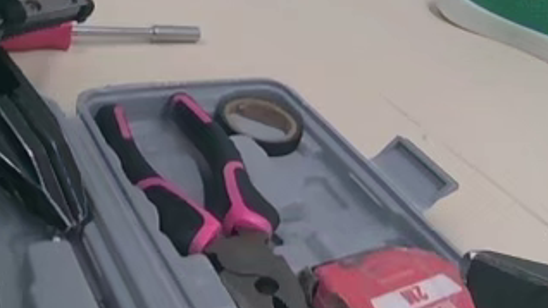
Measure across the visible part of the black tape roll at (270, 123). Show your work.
True size ~ 4.6 cm
Edge pixels: (223, 98), (300, 140)
Apparent size = sqrt((300 - 223)**2 + (140 - 98)**2) = 88 px
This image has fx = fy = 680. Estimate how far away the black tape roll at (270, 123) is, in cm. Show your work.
Distance = focal length * true size / apparent size = 680 * 4.6 / 88 = 35.5 cm
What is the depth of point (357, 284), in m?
0.248
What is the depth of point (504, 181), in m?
0.372
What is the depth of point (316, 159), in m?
0.328
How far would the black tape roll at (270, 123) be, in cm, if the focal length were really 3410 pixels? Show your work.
Distance = focal length * true size / apparent size = 3410 * 4.6 / 88 = 178.2 cm
